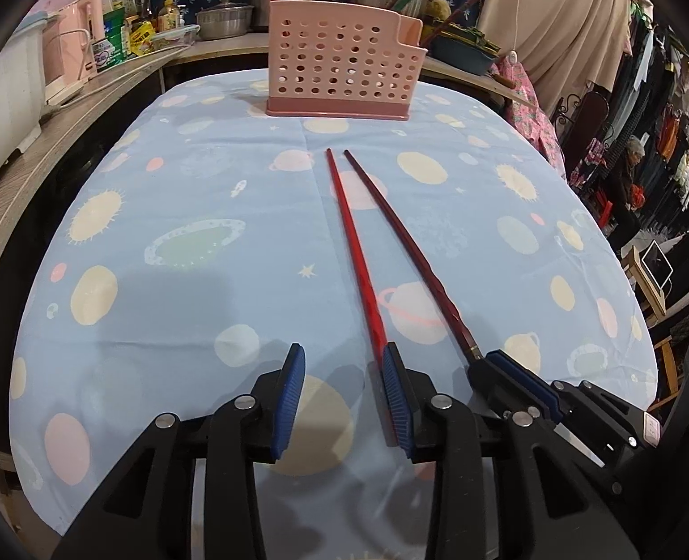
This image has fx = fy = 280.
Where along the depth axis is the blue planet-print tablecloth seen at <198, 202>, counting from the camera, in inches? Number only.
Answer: 7.2
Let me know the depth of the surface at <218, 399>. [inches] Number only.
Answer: 4.6
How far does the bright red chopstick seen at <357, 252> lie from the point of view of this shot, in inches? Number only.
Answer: 6.8
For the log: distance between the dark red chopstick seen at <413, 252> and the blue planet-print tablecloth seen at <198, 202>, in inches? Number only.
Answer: 6.4
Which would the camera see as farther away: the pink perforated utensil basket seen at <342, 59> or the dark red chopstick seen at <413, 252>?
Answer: pink perforated utensil basket
